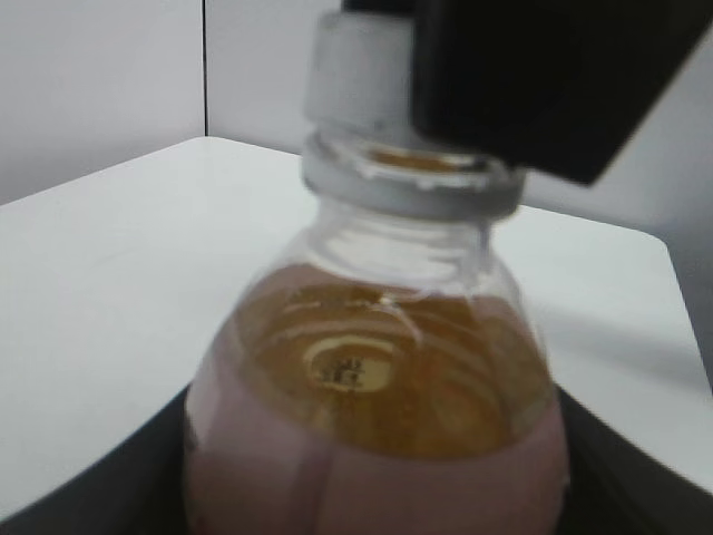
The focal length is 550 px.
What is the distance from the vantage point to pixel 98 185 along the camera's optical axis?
545 millimetres

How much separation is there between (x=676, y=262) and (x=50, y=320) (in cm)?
60.1

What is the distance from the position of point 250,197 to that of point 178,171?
0.105 metres

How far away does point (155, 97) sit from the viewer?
2.194 ft

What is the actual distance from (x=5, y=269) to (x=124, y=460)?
38.0cm

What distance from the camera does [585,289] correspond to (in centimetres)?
45.5

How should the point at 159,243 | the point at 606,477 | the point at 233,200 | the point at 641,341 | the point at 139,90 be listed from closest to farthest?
the point at 606,477, the point at 641,341, the point at 159,243, the point at 233,200, the point at 139,90

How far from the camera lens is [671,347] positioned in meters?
0.389

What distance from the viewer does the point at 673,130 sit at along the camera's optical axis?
1.827 feet

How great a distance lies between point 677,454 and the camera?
29.3cm

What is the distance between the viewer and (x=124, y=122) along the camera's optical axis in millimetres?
642

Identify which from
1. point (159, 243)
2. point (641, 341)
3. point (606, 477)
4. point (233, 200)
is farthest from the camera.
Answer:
point (233, 200)

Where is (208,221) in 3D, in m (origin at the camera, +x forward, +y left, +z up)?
(0.497, 0.134, 0.026)

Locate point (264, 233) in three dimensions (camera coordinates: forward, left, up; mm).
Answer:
(484, 81, 14)

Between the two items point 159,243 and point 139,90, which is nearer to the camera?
point 159,243

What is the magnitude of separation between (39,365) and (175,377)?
0.074 metres

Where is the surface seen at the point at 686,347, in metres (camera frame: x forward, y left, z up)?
(0.391, -0.233, -0.069)

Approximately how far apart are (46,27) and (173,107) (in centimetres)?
17.8

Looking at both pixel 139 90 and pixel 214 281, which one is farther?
pixel 139 90

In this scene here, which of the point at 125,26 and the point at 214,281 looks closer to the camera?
the point at 214,281

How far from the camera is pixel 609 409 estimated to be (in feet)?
1.051

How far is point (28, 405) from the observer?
0.908 ft

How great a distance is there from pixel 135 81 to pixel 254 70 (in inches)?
5.47
